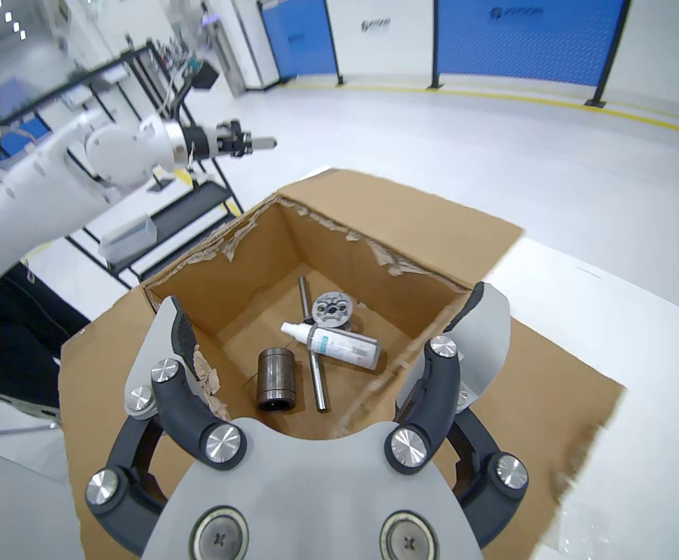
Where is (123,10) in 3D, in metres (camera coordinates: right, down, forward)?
(-2.686, -3.599, 3.081)

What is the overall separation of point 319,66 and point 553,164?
343.9 centimetres

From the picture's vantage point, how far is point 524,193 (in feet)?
4.499

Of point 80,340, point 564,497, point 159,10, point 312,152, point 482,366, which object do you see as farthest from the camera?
point 159,10

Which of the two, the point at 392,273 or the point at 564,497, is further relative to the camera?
the point at 392,273

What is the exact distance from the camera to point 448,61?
234.4cm

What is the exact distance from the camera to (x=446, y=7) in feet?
6.694

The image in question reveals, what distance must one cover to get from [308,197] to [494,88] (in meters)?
3.086

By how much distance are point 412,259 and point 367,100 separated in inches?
128.15

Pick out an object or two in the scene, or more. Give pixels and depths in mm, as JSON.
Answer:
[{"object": "round metal disc", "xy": [331, 308], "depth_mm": 367}, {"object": "white bottle", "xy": [340, 345], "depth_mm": 332}, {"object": "thin metal rod", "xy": [318, 381], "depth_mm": 338}, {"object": "open cardboard box", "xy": [425, 228], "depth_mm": 271}, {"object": "black rack", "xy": [175, 212], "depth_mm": 1391}, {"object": "dark metal cylinder", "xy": [275, 380], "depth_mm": 324}]

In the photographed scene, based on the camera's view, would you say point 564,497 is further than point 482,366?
Yes

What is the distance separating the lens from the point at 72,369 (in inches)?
10.03

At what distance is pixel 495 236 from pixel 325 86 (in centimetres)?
423.9

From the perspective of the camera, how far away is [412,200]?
30.6cm

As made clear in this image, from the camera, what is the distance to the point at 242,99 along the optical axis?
13.548ft

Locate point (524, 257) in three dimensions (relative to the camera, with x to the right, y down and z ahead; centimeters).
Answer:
(32.7, -2.6, 39.6)

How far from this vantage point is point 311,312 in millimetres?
407

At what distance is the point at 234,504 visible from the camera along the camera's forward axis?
0.050 metres
